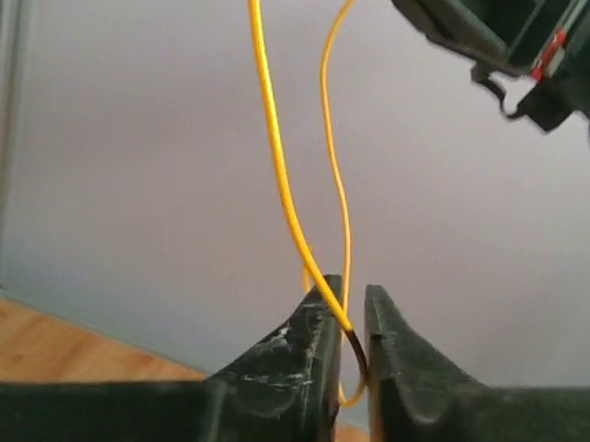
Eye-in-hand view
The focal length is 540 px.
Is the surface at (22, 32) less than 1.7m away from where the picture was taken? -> yes
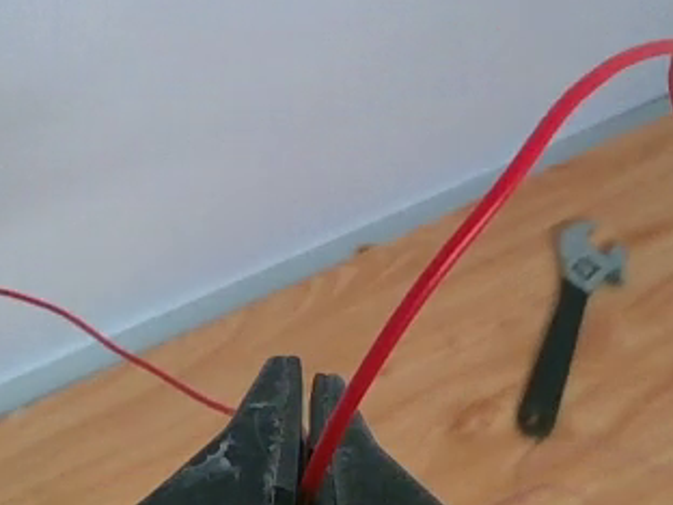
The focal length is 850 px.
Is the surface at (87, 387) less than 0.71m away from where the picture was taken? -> yes
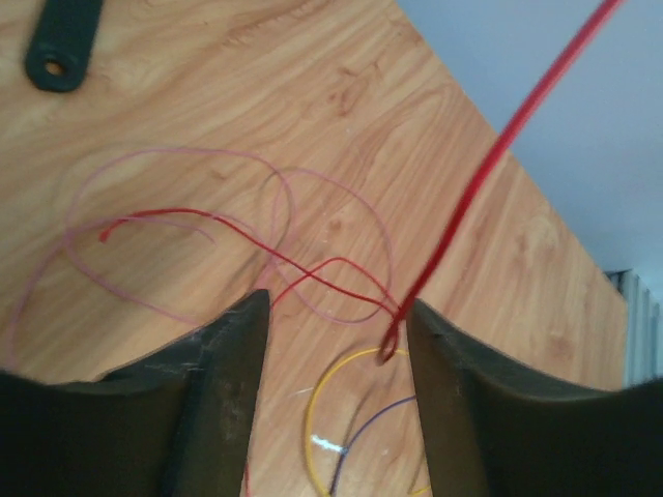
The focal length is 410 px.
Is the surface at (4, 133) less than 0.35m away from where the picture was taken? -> yes
